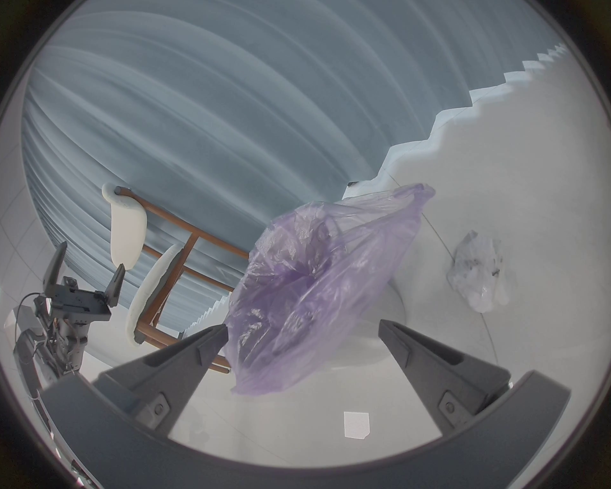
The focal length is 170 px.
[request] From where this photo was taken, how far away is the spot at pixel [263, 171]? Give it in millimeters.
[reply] 547
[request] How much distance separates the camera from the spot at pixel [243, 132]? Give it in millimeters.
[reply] 376
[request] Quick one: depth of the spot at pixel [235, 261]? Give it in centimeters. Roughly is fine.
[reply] 80
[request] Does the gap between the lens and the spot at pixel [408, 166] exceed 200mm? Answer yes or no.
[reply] yes
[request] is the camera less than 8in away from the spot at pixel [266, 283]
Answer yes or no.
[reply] no
